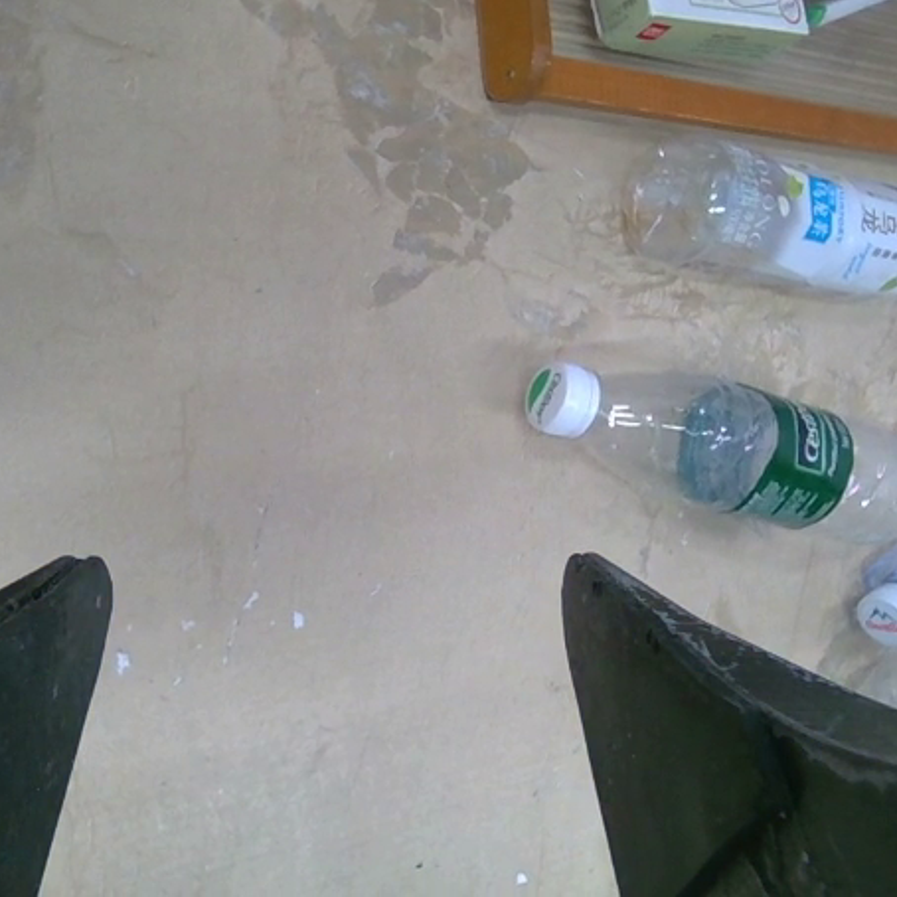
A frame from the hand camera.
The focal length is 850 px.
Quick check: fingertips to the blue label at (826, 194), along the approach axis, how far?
288 millimeters

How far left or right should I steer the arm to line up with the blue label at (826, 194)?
Right by 233 millimeters

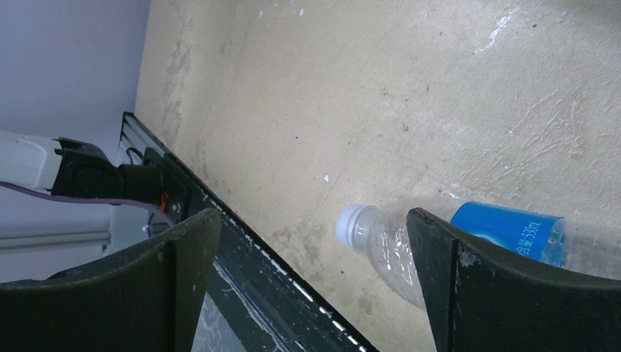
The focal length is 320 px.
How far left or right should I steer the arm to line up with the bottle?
Right by 133 millimeters

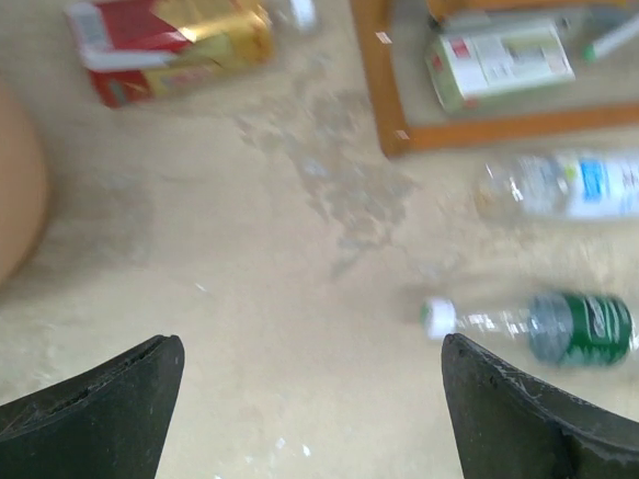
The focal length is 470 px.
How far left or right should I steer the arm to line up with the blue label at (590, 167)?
Right by 221 millimeters

